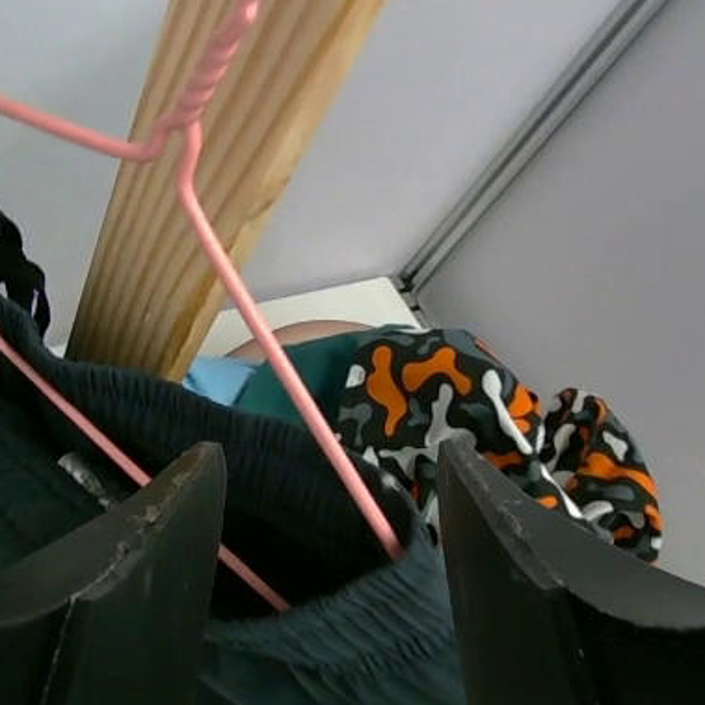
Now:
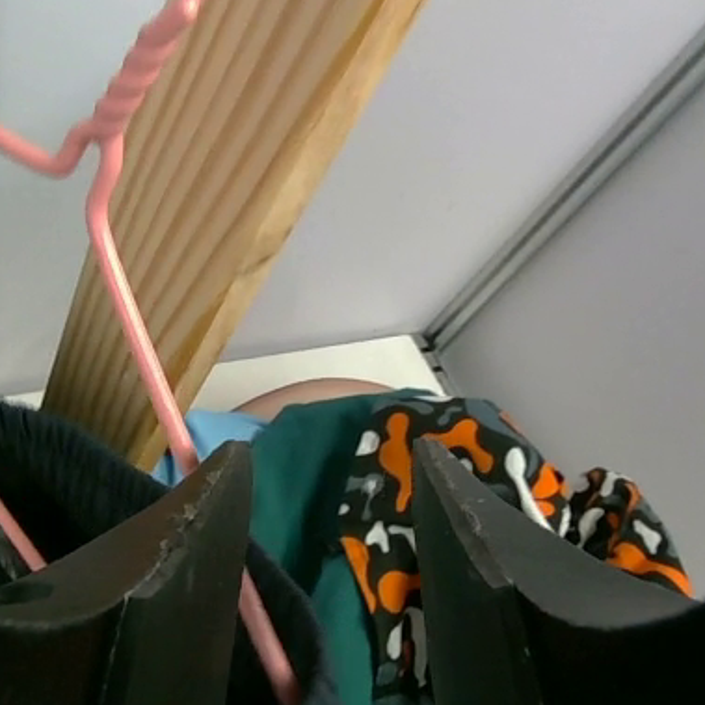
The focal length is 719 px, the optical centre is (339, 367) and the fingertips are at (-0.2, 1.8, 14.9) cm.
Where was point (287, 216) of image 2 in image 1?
[286, 166]
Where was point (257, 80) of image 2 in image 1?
[259, 55]
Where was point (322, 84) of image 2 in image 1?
[313, 57]
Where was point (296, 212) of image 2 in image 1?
[294, 162]
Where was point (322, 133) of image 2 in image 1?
[314, 96]
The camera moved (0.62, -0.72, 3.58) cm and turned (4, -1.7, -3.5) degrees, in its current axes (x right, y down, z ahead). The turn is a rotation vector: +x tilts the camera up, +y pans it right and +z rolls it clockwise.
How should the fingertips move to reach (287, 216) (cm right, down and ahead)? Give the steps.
Match in image 1: (286, 166)
Lens distortion: small
Without the rotation = (286, 166) rotated by (-4, 1.7, 3.5) degrees = (319, 217)
Parallax in x = 319 − 287 = 32 px
Pixels from centre = 319 − 339 = -20 px
Depth = (focal length × move right − pixels from centre × move ahead) / parallax = (719 × 0.62 − (-20) × 3.58) / 32 = (445.78 − (-71.6)) / 32 = 517.38 / 32 = 16.2 cm
Right of the camera = (x − centre x) × depth / focal length = (287 − 339) × 16.2 / 719 = -1.2 cm
Down from the camera = (y − centre y) × depth / focal length = (216 − 367) × 16.2 / 719 = -3.4 cm
From the fingertips = (right, down, depth) − fingertips = (-1.2, -3.4, 16.2) − (-0.2, 1.8, 14.9) = (-1.0, -5.2, 1.3) cm
Would the fingertips close on that exact spot? no
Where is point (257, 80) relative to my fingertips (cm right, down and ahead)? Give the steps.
Match in image 1: (259, 55)
Lens distortion: small
Without the rotation = (259, 55) rotated by (-4, 1.7, 3.5) degrees = (300, 110)
Parallax in x = 300 − 257 = 43 px
Pixels from centre = 300 − 339 = -39 px
Depth = (focal length × move right − pixels from centre × move ahead) / parallax = (719 × 0.62 − (-39) × 3.58) / 43 = (445.78 − (-139.62)) / 43 = 585.4 / 43 = 13.6 cm
Right of the camera = (x − centre x) × depth / focal length = (257 − 339) × 13.6 / 719 = -1.6 cm
Down from the camera = (y − centre y) × depth / focal length = (80 − 367) × 13.6 / 719 = -5.4 cm
From the fingertips = (right, down, depth) − fingertips = (-1.6, -5.4, 13.6) − (-0.2, 1.8, 14.9) = (-1.4, -7.2, -1.3) cm
Would the fingertips close on that exact spot? no
